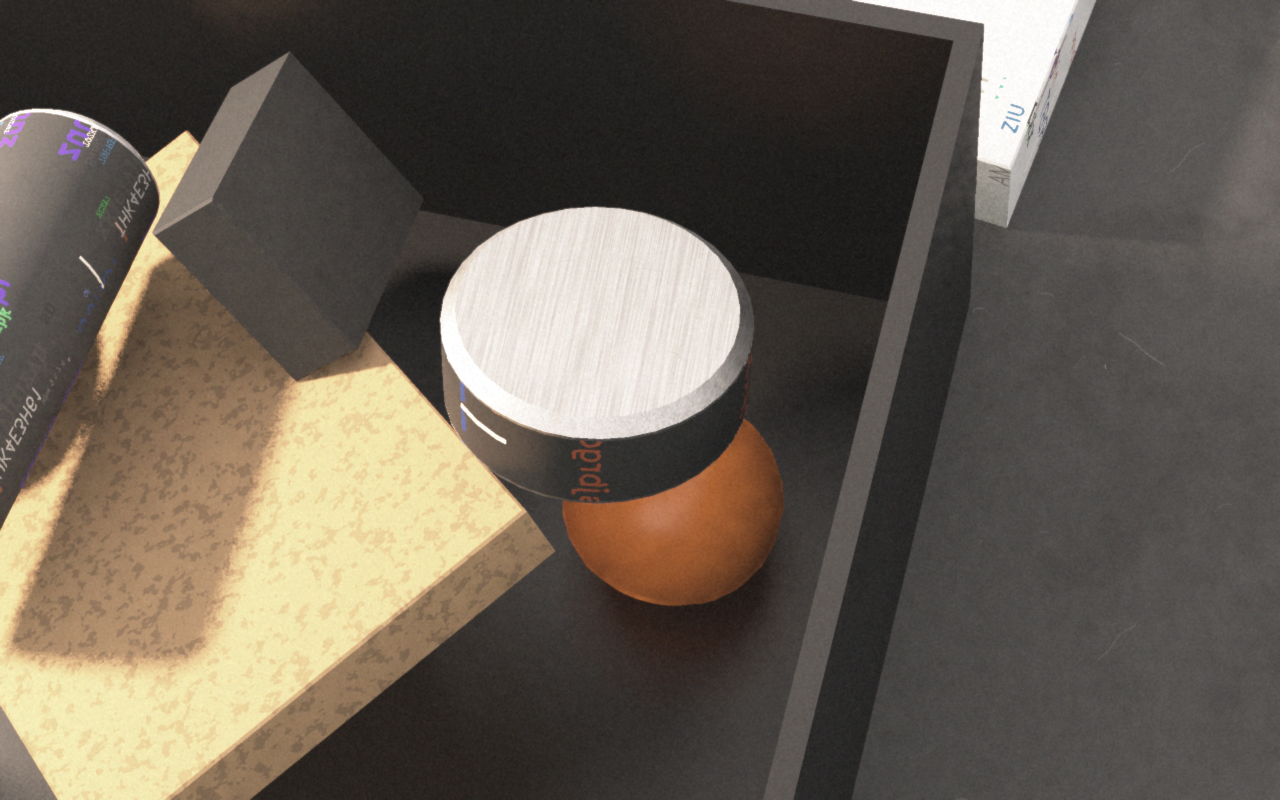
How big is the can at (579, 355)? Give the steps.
True size ≈ 8.3 cm
Edges: (442, 355), (751, 355)
Size in pixels = 751 - 442 = 309 px
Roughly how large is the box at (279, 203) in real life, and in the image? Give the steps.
True size ≈ 7.1 cm
Edges: (208, 129), (377, 303)
Size in pixels = sqrt((377 - 208)^2 + (303 - 129)^2) = 243 px
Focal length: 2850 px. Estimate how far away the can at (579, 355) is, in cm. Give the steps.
Depth = focal length * true size / size in pixels = 2850 * 8.3 / 309 = 76.6 cm
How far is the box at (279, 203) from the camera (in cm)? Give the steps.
Depth = focal length * true size / size in pixels = 2850 * 7.1 / 243 = 83.3 cm
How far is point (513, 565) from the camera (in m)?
0.77
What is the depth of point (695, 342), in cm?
76.2
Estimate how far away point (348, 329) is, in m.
0.81
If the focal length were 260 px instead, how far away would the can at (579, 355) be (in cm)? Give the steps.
Depth = focal length * true size / size in pixels = 260 * 8.3 / 309 = 7.0 cm
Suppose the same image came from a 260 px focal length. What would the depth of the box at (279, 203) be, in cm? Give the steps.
Depth = focal length * true size / size in pixels = 260 * 7.1 / 243 = 7.6 cm
